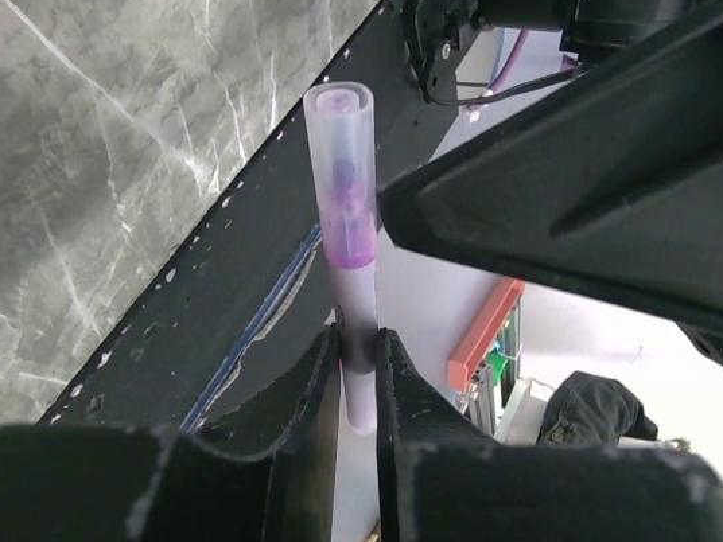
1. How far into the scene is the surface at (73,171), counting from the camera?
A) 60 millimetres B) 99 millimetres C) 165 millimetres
C) 165 millimetres
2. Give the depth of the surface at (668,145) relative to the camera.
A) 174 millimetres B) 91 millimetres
B) 91 millimetres
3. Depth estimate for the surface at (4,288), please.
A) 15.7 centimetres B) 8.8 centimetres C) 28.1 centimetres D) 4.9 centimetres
A) 15.7 centimetres
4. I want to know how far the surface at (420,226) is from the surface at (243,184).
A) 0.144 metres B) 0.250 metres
A) 0.144 metres
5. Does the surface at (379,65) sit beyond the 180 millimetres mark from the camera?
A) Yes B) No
A) Yes
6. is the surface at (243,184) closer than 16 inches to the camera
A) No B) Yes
B) Yes
